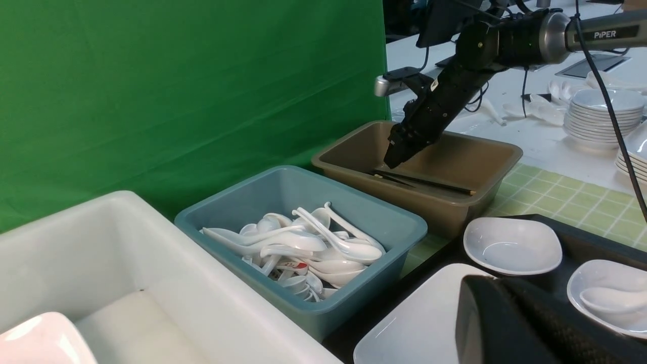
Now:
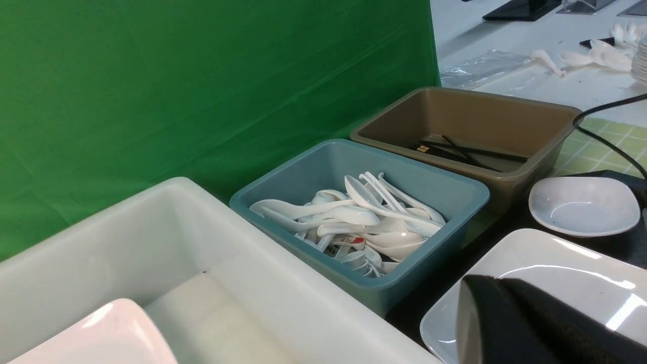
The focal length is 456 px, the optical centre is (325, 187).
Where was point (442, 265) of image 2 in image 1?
[379, 294]
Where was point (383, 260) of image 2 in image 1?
[324, 286]
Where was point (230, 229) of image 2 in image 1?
[172, 246]
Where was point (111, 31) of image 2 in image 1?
[69, 40]
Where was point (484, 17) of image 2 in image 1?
[437, 64]
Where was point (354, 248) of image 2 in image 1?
[296, 273]
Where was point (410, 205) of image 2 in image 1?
[353, 235]
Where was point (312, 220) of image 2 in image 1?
[258, 244]
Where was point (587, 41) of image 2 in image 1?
[527, 95]
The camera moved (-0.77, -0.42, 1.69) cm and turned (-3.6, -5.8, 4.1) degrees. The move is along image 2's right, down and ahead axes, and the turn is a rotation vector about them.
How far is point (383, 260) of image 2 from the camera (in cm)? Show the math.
Same point in image 1: (324, 286)
Lens distortion: small
With the camera's turn undone = (324, 286) rotated by (3.6, 5.8, -4.1) degrees = (376, 255)
Disparity in x = 376 − 383 = -7 px, too small to triangulate
Depth by eye ≈ 59.3 cm
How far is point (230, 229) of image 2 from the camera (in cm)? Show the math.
Same point in image 1: (172, 246)
Lens distortion: small
With the camera's turn undone = (172, 246) rotated by (3.6, 5.8, -4.1) degrees = (226, 225)
Disparity in x = 226 − 230 = -4 px, too small to triangulate
Depth by eye ≈ 51.9 cm
